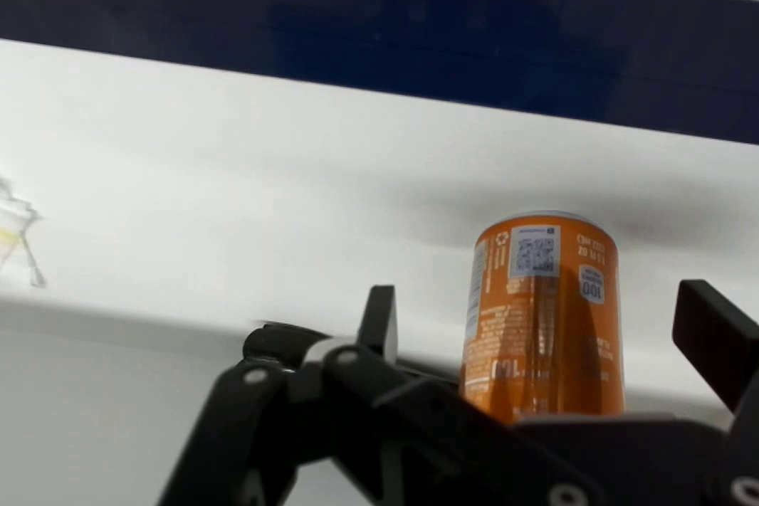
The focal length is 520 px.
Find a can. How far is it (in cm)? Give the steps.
Pixel: (543, 314)
Edges: (466, 321), (618, 314)
Size in the image = √((618 − 466)² + (321 − 314)²) = 152 px
Physical size ≈ 5.4 cm
Distance = focal length × physical size / size in the image = 520 × 5.4 / 152 = 18.5 cm
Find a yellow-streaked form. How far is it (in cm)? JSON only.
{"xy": [6, 229], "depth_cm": 26.5}
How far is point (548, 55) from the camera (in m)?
0.17
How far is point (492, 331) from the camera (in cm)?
18.0
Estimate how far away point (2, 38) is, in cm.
15.6
